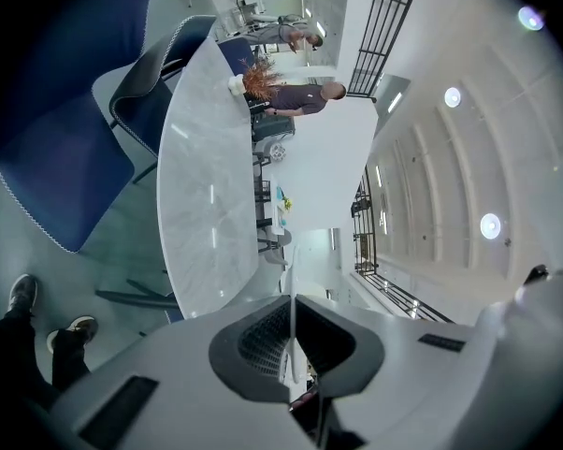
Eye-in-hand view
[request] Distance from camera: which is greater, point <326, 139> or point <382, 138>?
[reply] Point <382, 138>
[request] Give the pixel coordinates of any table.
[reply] <200, 189>
